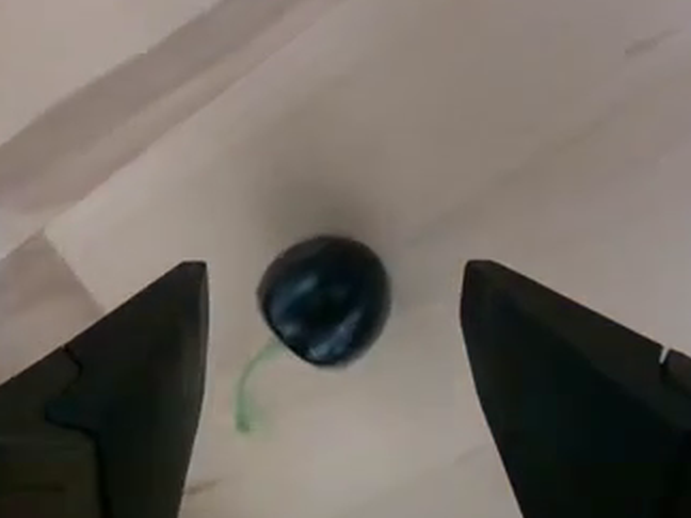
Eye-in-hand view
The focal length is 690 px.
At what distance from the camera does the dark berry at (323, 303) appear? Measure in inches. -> 5.1 inches
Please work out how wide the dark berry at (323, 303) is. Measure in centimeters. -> 2.5 centimeters
